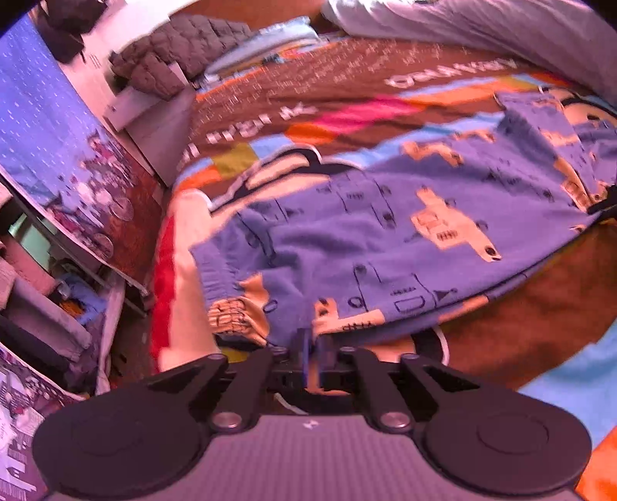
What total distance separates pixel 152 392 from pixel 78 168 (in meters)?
0.941

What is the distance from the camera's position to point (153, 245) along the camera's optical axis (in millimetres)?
925

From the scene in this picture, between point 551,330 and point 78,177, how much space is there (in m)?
1.034

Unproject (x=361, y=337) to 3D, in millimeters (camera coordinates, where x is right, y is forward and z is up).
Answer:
(28, 157, -40)

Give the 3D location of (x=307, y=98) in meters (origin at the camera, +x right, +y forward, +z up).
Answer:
(-0.007, 0.521, 0.349)

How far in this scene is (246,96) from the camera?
69.8 centimetres

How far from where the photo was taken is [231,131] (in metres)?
0.498

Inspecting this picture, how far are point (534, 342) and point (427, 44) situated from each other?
0.941m

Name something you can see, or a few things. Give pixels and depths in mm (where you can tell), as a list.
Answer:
- pants (386, 239): 192 mm
- grey quilted jacket (174, 58): 913 mm
- striped bedspread (386, 112): 392 mm
- blue starry poster (42, 131)

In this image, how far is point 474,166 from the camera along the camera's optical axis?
215 mm

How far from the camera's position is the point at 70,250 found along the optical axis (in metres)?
0.613

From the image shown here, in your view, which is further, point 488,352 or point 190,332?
point 190,332

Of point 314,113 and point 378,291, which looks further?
point 314,113

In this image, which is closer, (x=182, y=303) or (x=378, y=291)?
(x=378, y=291)

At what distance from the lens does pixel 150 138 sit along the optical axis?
1184mm

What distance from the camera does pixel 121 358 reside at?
2.654ft

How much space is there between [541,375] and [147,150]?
5.342 ft

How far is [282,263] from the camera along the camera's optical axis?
19.2 centimetres
